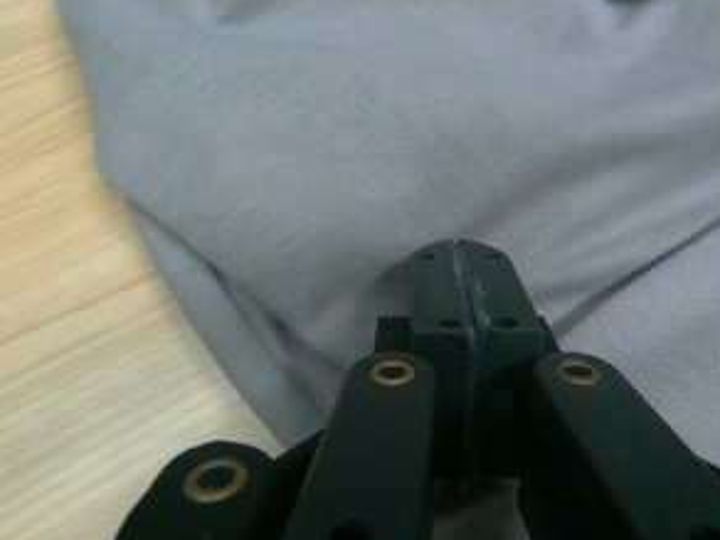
Could you estimate how far the point at (706, 38) is from the camera?
1. 0.063 m 2. 0.125 m

2

Could you estimate how far the point at (696, 353) is from the camera?
1. 0.619 m 2. 0.323 m 3. 0.169 m 4. 0.088 m

4

Could you estimate how far the point at (55, 519) is from the camera?
1. 0.102 m 2. 0.066 m

1

Could you estimate how far the point at (570, 309) is from the camera?
1. 0.137 m 2. 0.096 m

2

Could you estimate how far the point at (718, 403) is from the camera?
1. 0.041 m 2. 0.085 m 3. 0.009 m 4. 0.019 m

2

Could you estimate how far the point at (674, 213) is from the camera?
1. 0.103 m 2. 0.053 m

1

